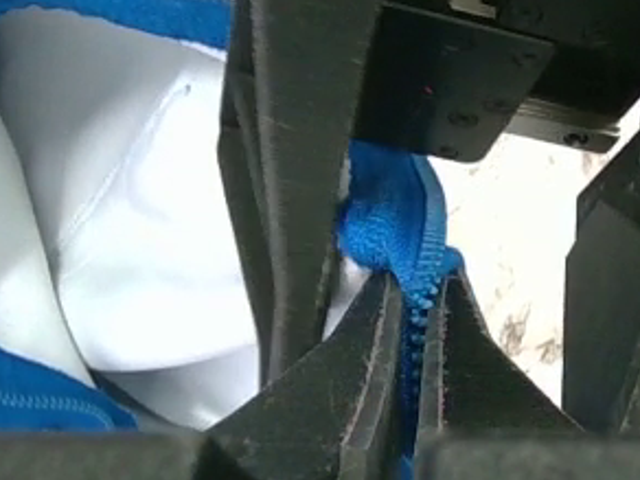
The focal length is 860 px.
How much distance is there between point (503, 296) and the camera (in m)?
0.53

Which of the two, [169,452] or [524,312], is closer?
[169,452]

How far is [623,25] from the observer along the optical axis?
5.67 inches

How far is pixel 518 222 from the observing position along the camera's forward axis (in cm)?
55.7

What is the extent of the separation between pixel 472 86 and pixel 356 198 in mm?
34

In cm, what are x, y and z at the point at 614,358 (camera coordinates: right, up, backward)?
(5.5, -2.3, -15.7)

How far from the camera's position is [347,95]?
13.3 cm

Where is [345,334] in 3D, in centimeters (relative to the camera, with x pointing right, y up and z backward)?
(0.4, -1.2, -11.2)

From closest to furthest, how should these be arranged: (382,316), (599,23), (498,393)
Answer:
(498,393), (382,316), (599,23)

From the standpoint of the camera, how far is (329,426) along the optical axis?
8.3cm

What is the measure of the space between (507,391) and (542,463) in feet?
0.19

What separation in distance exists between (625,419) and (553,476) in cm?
13.2

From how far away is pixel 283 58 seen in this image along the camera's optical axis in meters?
0.13

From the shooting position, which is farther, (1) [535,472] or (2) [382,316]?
(2) [382,316]

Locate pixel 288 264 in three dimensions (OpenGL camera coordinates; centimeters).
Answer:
(-0.5, -0.4, -14.5)

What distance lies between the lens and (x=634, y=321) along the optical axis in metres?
0.15

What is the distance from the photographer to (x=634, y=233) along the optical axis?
0.16 meters

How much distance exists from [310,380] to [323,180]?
49 millimetres

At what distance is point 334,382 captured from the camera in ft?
0.32

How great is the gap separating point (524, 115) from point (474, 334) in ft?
0.30

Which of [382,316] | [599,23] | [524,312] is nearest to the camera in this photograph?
[382,316]

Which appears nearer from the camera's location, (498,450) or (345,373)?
(498,450)

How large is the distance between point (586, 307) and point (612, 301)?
13 millimetres
